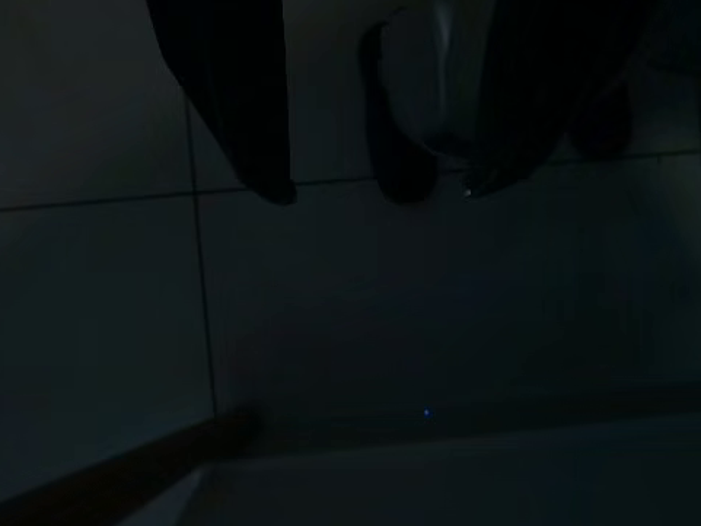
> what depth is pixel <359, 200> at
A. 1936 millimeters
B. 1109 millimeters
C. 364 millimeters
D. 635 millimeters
D.
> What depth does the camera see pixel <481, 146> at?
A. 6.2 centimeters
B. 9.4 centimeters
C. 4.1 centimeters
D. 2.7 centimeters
B.
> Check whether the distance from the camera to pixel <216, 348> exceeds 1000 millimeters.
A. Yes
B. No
B.
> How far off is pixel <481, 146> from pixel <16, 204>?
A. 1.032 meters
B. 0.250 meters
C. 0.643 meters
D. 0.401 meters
C.
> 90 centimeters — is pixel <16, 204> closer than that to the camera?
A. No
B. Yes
B.
